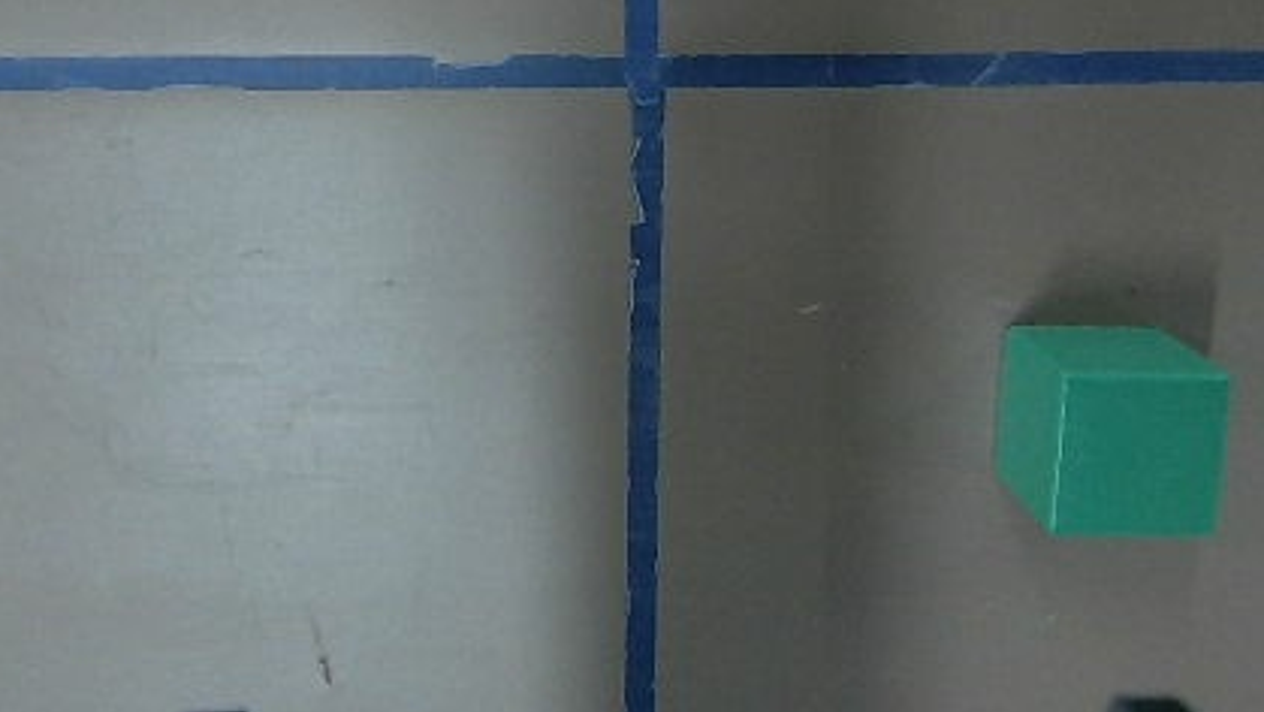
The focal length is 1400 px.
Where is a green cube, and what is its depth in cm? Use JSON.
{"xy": [1111, 432], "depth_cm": 39.2}
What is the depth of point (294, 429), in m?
0.44
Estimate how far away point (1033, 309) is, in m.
0.44
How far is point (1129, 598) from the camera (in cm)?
45.8
